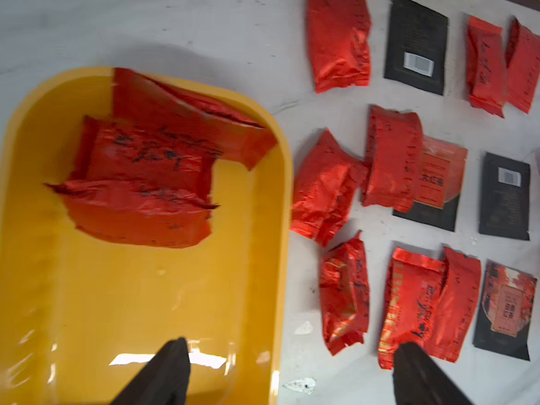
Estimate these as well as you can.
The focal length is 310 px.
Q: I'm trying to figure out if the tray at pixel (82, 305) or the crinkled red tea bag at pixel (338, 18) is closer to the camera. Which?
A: The tray is closer to the camera.
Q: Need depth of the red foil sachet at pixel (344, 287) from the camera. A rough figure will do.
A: Roughly 26 cm.
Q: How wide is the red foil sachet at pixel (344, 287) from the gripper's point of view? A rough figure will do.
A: About 4 cm across.
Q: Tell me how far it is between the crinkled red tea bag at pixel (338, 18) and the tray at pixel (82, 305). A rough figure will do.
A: Roughly 30 cm.
